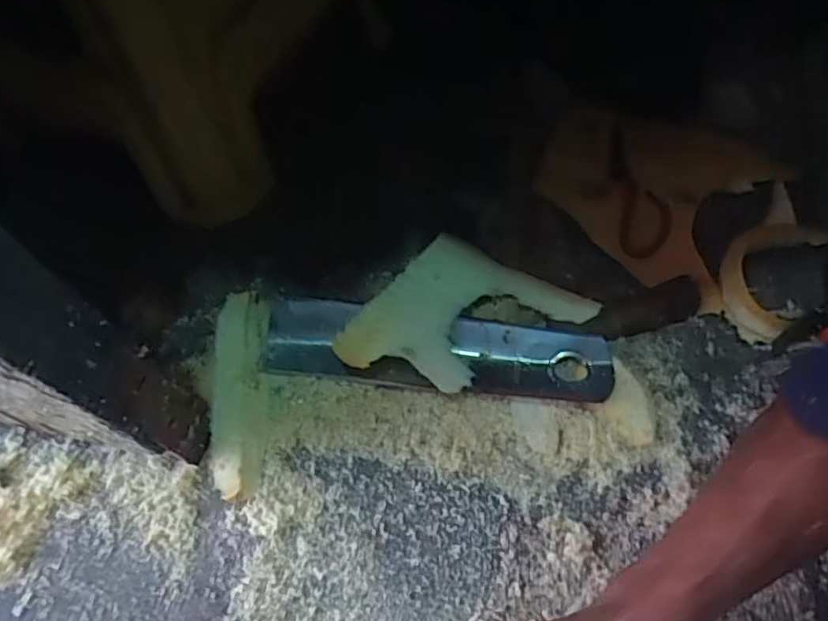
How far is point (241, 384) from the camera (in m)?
0.54
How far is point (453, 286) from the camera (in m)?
0.54
